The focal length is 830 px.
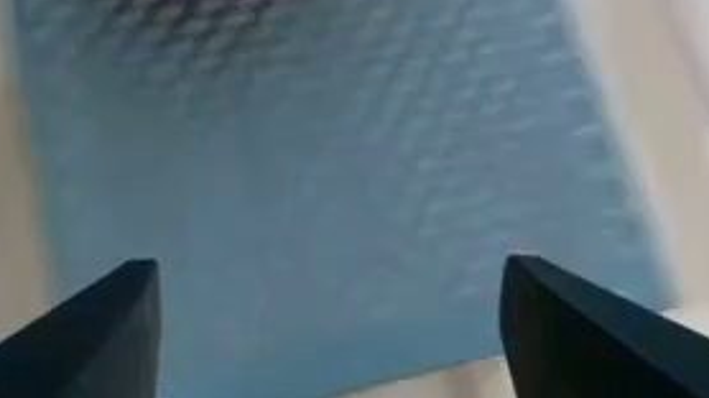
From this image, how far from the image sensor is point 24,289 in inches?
15.88

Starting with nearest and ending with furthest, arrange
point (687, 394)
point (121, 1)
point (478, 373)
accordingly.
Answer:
point (687, 394)
point (121, 1)
point (478, 373)

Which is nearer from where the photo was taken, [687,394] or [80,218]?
[687,394]

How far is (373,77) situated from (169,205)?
0.092m

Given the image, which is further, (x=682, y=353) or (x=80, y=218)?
(x=80, y=218)

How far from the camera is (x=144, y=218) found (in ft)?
0.954

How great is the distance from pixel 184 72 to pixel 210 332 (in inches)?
3.83

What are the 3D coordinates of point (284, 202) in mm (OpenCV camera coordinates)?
(-26, 1, 301)

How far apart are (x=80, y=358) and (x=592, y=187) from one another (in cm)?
27.4

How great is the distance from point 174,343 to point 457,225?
4.34 inches

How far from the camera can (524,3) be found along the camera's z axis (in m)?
0.339

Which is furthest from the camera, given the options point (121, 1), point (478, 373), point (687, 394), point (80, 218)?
point (478, 373)

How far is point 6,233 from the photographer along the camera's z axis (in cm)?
40.9

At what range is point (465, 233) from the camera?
1.021 ft

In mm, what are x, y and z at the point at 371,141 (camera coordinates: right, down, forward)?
(5, -22, 314)

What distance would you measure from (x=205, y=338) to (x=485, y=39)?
0.158m

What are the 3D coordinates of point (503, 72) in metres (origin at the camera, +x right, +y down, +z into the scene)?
(0.057, -0.050, 0.330)

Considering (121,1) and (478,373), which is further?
(478,373)

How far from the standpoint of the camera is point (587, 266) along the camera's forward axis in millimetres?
316

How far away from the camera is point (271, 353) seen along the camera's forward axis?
286mm

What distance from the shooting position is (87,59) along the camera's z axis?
0.302m

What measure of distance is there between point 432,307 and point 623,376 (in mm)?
221

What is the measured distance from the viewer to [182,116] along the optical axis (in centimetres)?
30.3
